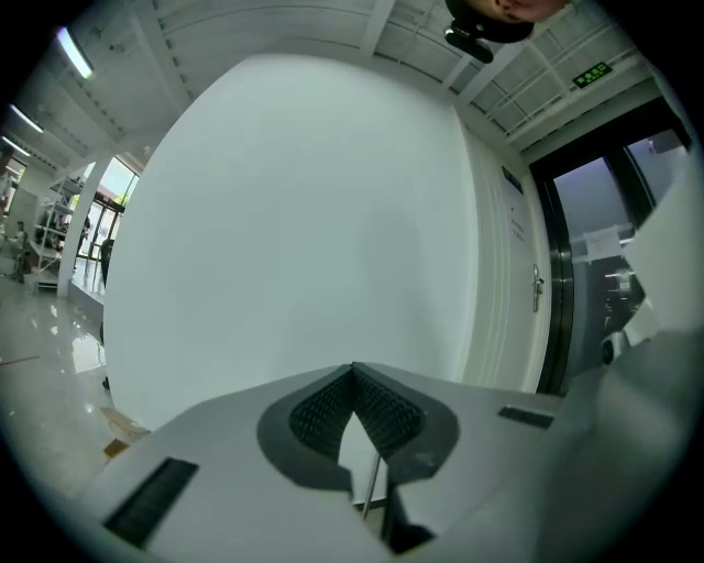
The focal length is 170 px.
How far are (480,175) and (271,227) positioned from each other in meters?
1.149

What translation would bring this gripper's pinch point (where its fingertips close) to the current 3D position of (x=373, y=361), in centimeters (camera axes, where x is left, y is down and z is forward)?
(-5.6, 19.7, 37.4)

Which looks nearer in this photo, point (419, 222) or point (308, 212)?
point (308, 212)

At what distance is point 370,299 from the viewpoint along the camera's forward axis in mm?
498

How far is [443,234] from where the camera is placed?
0.594 metres

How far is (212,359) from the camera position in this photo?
0.373 metres

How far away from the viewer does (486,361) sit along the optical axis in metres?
0.671

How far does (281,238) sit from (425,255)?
480mm

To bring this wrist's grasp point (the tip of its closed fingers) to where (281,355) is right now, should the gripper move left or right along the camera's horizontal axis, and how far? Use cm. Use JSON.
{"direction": "left", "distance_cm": 21.0}

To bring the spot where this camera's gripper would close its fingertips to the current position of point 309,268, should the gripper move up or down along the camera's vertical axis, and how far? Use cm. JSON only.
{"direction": "up", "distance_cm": 8.7}

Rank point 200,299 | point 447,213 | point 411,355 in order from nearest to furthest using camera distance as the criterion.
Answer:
point 200,299, point 411,355, point 447,213

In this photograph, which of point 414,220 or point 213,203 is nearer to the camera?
point 213,203

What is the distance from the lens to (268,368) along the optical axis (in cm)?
41.1

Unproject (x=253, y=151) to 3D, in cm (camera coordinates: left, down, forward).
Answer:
(34.6, -45.4, 44.0)

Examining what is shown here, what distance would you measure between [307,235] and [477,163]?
113.6cm

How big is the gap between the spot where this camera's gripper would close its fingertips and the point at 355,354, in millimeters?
401

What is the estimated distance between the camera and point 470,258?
0.622 meters

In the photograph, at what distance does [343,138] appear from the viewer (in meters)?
0.522

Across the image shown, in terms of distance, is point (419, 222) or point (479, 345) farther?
point (479, 345)

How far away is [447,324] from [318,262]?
1.699 feet

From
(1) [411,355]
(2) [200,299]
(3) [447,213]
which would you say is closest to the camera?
(2) [200,299]

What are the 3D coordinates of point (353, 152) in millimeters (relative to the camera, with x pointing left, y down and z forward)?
(-3, -478, 525)

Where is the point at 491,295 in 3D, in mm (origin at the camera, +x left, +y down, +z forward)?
(-696, 73, 692)

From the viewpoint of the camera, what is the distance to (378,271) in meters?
0.512

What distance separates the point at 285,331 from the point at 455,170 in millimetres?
1009

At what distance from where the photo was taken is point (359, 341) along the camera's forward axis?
48.0 cm

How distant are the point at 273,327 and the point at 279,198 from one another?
38.2cm
